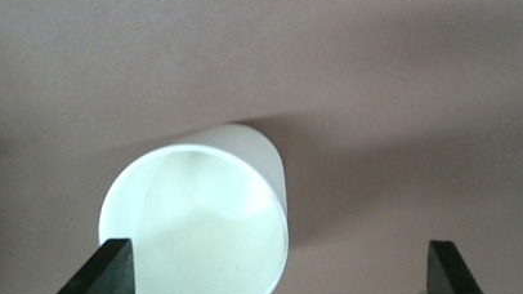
The white cup at 200,208 sideways from the fingers: how far? A rough figure will do. Reply in plain English.
Seen from the wrist camera, the white cup at 200,208 is offset from the fingertips by 51 mm to the left.
What advance is still needed to bring the fingertips level with the white cup at 200,208? A rough figure will do. Reply in plain English.
Only counting the approach direction, the white cup at 200,208 is forward of the fingertip plane by 107 mm.
